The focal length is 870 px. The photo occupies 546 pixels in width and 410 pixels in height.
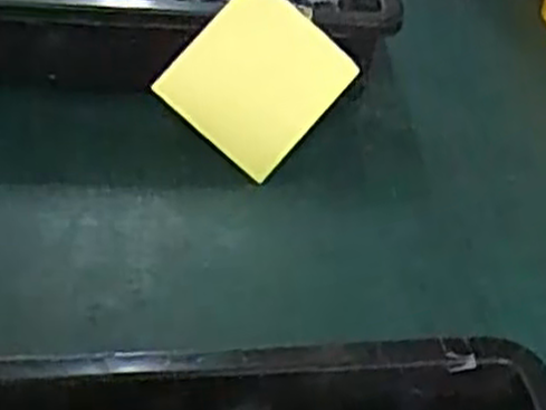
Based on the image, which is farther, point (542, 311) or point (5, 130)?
point (5, 130)

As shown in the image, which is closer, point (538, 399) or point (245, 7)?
point (538, 399)

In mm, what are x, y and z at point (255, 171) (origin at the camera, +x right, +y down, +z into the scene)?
(-12, -22, 572)

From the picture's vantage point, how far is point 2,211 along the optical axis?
20.76 inches

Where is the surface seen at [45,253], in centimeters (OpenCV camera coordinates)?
(-13.2, 2.8, 50.1)

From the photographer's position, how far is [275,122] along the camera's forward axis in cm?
56.6

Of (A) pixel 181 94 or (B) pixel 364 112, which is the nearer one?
(A) pixel 181 94

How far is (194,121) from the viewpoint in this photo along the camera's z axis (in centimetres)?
57.4

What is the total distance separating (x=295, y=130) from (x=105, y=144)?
0.128m

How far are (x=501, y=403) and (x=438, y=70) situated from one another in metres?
0.362

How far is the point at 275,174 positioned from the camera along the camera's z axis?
1.903 feet

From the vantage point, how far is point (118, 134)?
1.922 feet

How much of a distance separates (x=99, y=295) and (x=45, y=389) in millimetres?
138

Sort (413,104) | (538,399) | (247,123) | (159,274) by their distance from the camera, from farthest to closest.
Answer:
(413,104), (247,123), (159,274), (538,399)

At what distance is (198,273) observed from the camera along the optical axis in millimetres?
499

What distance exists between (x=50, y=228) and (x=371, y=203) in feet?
0.655

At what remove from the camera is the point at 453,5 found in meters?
0.820

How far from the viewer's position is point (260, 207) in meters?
0.557

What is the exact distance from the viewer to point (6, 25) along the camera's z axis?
1.930 ft

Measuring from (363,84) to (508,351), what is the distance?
30.7 centimetres

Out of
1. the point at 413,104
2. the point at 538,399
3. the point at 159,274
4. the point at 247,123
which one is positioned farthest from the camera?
the point at 413,104

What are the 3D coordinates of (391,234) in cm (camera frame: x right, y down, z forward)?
(7.3, 1.8, 53.5)

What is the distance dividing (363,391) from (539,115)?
0.406m
